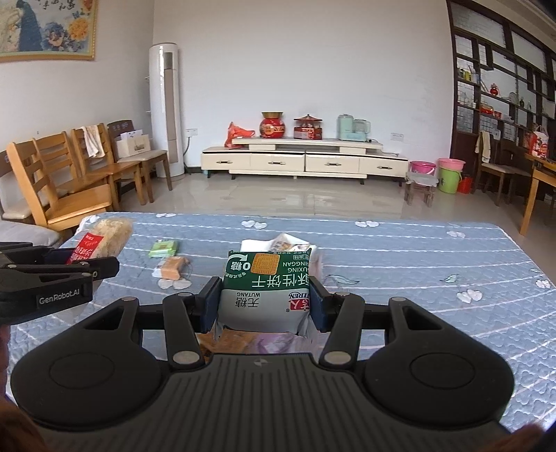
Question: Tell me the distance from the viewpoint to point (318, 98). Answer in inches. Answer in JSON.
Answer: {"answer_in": 94}

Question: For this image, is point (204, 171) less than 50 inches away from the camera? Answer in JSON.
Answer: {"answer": false}

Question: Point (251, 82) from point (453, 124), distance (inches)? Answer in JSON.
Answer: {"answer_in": 91}

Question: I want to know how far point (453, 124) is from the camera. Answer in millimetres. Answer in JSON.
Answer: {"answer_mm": 2198}

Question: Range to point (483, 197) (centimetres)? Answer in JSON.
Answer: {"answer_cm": 212}

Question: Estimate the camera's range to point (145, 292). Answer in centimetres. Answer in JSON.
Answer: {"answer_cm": 39}

